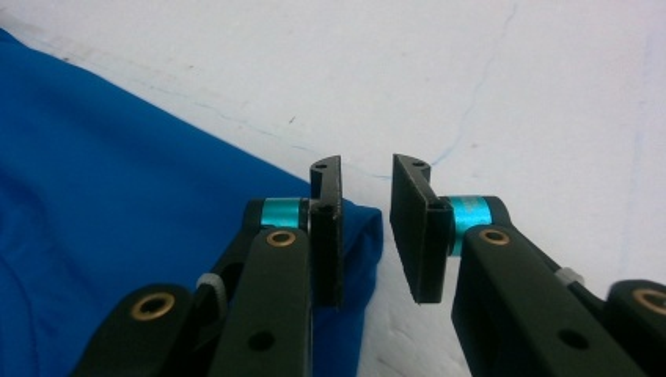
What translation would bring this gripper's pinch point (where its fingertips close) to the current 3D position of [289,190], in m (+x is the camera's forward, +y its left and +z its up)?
(0.025, 0.026, 0.005)

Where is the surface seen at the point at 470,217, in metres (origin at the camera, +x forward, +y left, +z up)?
(0.081, -0.033, -0.007)

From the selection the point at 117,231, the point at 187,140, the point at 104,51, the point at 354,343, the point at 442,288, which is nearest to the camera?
the point at 442,288

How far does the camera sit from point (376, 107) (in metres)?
0.171

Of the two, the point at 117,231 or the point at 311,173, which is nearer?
the point at 311,173

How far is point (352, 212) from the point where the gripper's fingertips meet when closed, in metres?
0.013

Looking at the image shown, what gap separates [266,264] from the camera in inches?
2.49

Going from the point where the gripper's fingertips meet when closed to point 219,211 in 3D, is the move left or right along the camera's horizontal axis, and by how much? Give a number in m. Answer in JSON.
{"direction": "left", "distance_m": 0.054}

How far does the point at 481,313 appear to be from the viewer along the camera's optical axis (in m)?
0.065

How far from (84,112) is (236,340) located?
0.182m

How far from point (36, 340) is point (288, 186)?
0.103 m

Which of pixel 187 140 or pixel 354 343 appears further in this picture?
pixel 187 140

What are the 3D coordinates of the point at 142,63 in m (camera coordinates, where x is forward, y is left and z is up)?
(0.201, 0.113, 0.074)

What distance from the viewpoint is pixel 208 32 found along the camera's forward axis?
0.698 ft

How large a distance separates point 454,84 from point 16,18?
295 mm

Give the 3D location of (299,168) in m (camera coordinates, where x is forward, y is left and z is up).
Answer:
(0.153, 0.015, 0.009)

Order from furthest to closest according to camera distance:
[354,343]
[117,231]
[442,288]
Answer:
[117,231]
[354,343]
[442,288]

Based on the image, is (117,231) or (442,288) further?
(117,231)

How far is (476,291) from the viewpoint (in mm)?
66

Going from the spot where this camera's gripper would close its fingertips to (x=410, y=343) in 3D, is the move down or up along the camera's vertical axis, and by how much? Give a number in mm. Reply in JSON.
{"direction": "down", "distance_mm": 46}

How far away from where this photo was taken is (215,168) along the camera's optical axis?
0.148 metres

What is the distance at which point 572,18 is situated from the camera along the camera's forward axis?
0.198m

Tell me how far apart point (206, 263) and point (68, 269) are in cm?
6.1

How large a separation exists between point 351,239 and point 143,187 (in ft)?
0.315

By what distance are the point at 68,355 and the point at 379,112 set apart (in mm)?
157

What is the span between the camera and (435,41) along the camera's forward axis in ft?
0.637

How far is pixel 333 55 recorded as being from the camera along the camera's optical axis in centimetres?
19.3
